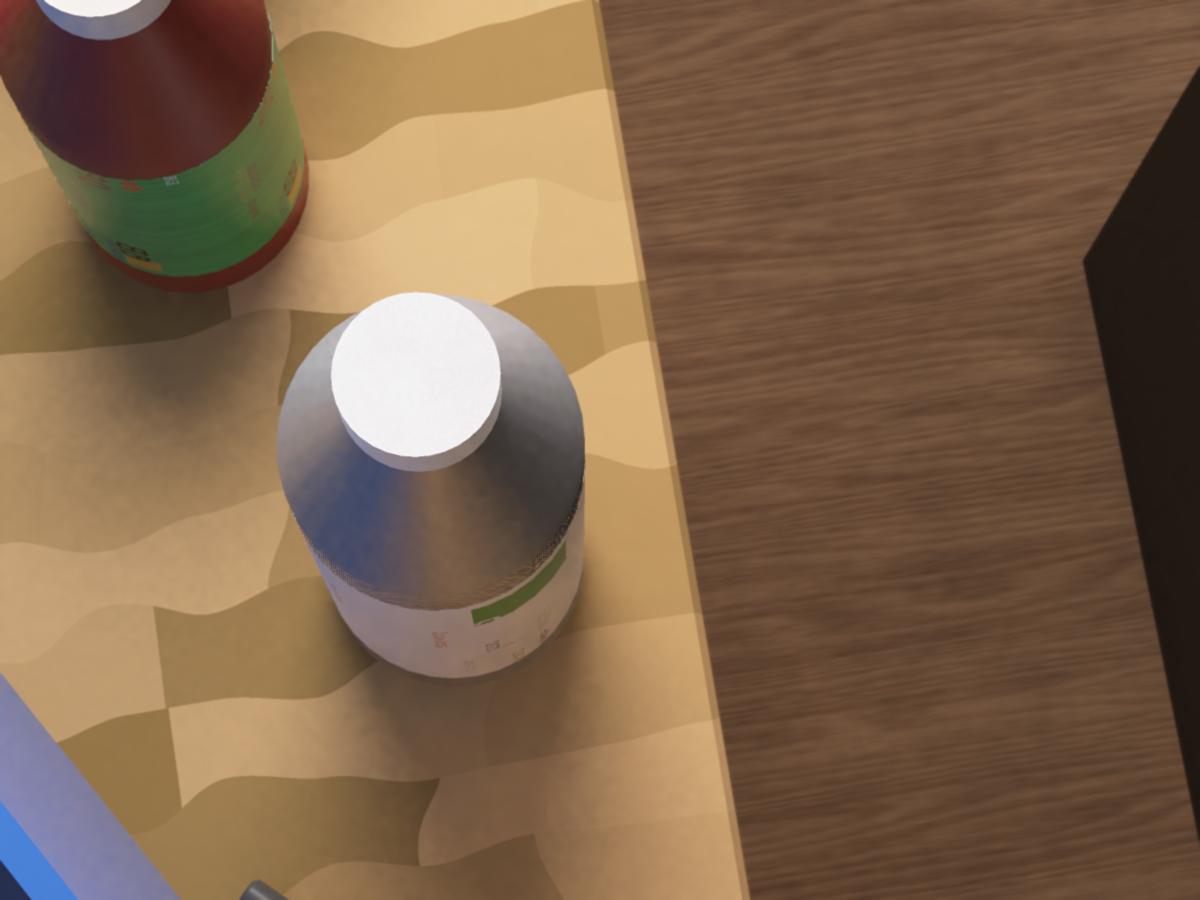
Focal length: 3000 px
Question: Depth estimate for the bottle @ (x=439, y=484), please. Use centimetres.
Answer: 55.5

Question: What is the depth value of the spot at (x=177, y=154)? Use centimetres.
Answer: 63.0

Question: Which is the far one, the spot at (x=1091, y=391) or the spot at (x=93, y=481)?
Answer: spot at (x=1091, y=391)

